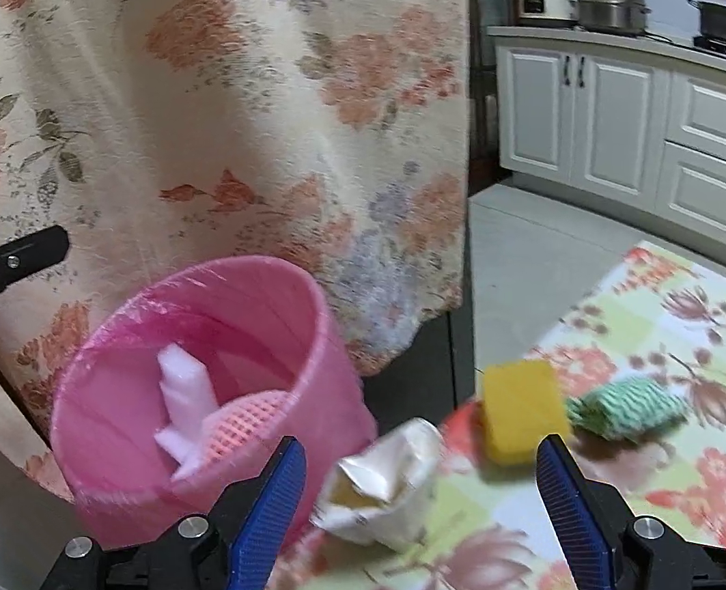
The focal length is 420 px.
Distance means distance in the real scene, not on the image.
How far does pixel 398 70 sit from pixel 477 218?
1370mm

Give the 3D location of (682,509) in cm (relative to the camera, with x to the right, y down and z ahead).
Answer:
(19.0, 12.6, 17.4)

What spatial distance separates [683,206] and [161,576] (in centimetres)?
173.8

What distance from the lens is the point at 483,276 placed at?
1.41 m

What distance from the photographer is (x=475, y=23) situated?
169.1 cm

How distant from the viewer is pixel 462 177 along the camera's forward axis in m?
0.57

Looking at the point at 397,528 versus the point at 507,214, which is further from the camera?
the point at 507,214

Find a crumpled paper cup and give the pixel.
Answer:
(384, 490)

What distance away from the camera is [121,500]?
0.597 feet

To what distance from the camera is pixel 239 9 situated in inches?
11.00

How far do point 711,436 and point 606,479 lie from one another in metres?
0.09

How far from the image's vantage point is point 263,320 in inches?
15.30

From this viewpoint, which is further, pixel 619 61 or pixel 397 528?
pixel 619 61

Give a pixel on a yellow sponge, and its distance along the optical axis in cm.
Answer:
(518, 412), 23.2 cm

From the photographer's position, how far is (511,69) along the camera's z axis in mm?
1544

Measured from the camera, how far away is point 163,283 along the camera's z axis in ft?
1.18

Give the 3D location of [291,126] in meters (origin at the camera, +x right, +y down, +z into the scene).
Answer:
(-0.068, -0.154, 0.361)

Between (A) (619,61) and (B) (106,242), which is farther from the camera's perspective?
(A) (619,61)

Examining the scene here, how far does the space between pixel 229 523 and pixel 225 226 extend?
0.35 meters
